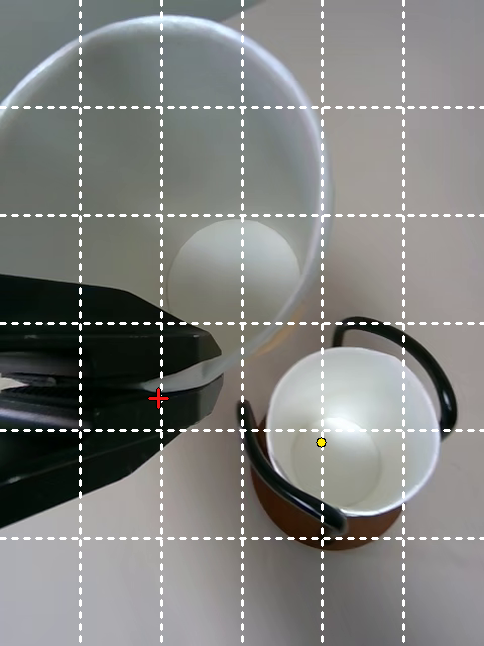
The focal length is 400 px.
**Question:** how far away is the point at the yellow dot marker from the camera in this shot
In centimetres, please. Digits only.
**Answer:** 26.9

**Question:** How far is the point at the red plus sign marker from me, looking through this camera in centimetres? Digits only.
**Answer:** 6.6

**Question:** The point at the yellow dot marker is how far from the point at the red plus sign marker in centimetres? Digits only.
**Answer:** 22.5

